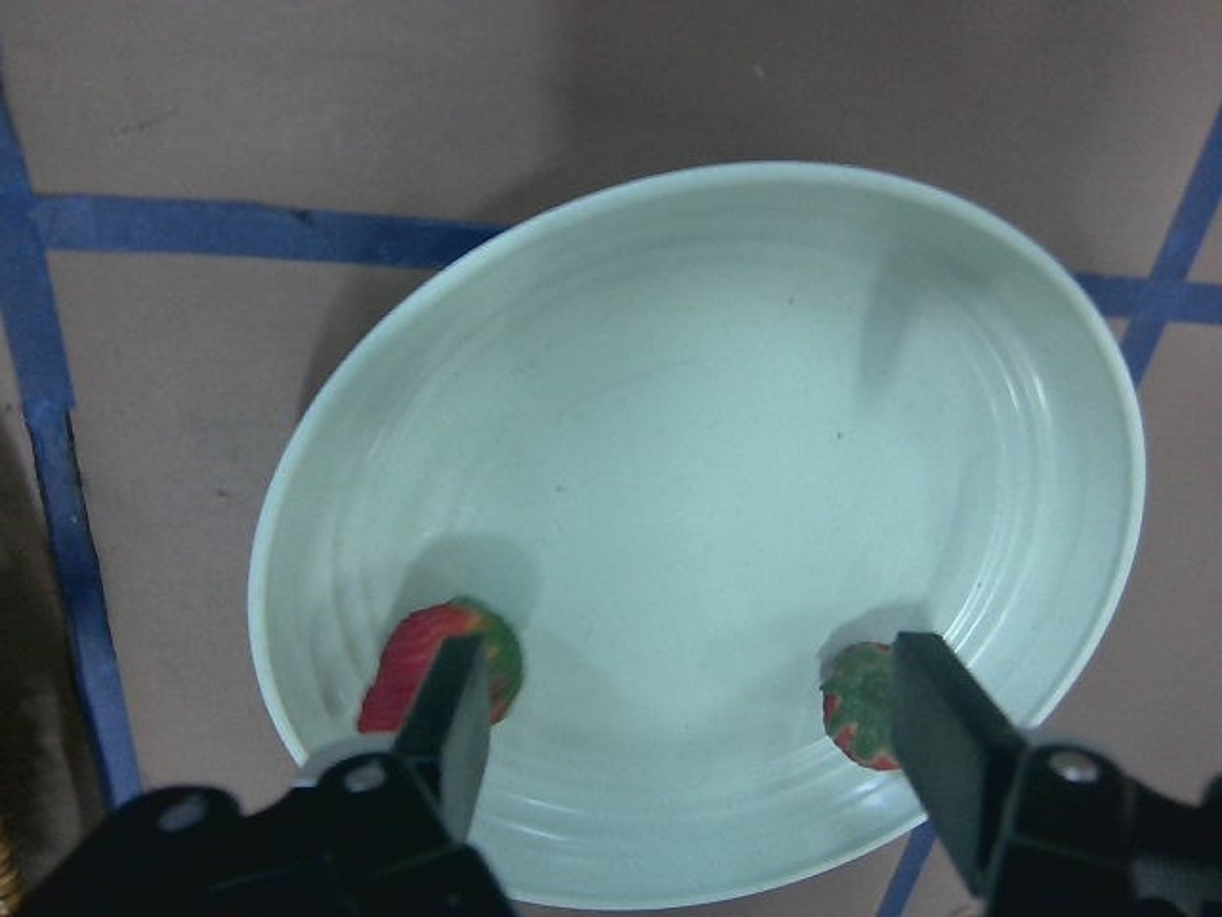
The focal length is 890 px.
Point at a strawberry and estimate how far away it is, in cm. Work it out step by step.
Location: (854, 688)
Edge pixels: (855, 645), (862, 765)
Span in the image = √((862 - 855)² + (765 - 645)²) = 120 px
Physical span ≈ 2.9 cm
Distance = focal length · physical span / span in the image = 890 · 2.9 / 120 = 21.5 cm
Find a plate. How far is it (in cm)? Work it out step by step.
Location: (728, 425)
Edge pixels: (259, 682), (1133, 391)
Span in the image = √((1133 - 259)² + (682 - 391)²) = 921 px
Physical span ≈ 18.8 cm
Distance = focal length · physical span / span in the image = 890 · 18.8 / 921 = 18.2 cm
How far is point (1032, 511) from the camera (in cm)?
21.1
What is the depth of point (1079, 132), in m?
0.180
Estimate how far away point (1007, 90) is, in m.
0.173
